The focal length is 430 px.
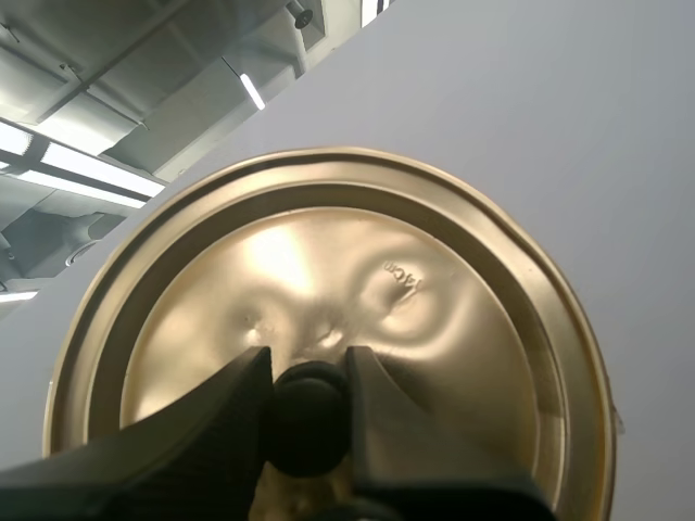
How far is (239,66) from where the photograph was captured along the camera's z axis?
163.6cm

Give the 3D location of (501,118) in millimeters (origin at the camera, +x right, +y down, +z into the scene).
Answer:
(107, -98, 304)

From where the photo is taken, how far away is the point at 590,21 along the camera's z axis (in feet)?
1.03

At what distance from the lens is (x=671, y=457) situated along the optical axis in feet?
0.88

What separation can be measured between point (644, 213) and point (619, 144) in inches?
2.04

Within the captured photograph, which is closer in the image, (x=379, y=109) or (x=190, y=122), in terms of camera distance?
(x=379, y=109)

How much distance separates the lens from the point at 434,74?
309 mm

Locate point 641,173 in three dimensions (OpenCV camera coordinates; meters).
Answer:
(0.204, -0.058, 0.297)

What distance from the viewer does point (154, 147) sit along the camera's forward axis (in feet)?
5.49

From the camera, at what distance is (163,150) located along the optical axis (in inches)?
66.07

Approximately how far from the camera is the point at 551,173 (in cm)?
30.0

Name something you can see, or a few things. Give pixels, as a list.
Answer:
- raised lid (456, 315)

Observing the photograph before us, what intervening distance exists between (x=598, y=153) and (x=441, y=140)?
0.11 m

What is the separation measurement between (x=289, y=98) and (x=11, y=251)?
1.78 m

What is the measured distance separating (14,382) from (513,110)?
0.38 m

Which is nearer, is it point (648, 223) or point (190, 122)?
point (648, 223)

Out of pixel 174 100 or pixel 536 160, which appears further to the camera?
pixel 174 100

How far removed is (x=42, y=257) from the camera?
1.58 metres
